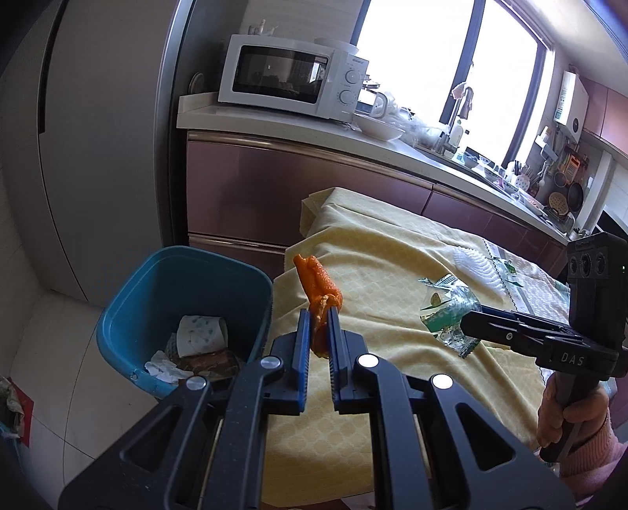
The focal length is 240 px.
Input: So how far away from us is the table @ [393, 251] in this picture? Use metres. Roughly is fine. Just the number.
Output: 0.32
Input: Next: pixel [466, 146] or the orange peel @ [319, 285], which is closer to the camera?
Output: orange peel @ [319, 285]
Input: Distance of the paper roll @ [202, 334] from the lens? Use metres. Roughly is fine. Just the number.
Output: 0.33
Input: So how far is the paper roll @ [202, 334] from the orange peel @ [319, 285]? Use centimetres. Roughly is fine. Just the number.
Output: 28
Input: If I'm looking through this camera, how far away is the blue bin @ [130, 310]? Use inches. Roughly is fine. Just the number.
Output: 9
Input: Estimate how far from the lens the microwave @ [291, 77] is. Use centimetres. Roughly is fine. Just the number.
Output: 59
